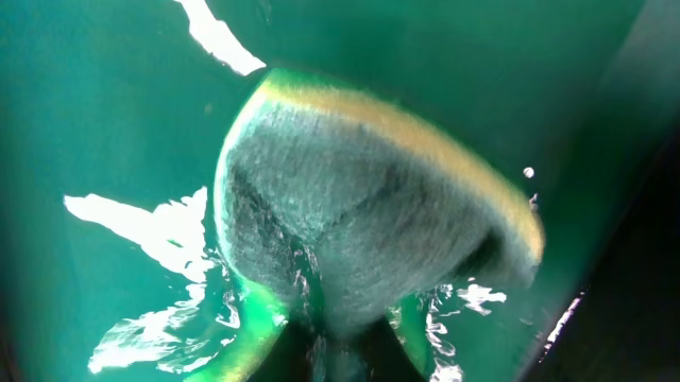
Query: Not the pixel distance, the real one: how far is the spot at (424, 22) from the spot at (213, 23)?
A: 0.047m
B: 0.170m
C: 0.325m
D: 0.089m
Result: A
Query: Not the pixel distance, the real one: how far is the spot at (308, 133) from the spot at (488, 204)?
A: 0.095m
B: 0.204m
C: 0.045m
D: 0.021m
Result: C
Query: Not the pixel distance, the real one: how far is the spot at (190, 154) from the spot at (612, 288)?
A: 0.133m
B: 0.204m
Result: A
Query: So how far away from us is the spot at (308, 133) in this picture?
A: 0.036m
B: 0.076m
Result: B
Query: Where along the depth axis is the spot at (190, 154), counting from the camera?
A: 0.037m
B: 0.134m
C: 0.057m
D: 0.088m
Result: D
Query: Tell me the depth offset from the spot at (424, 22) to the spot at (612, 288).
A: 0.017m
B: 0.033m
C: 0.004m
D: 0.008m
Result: B
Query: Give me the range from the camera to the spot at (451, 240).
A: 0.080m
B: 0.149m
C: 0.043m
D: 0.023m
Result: A
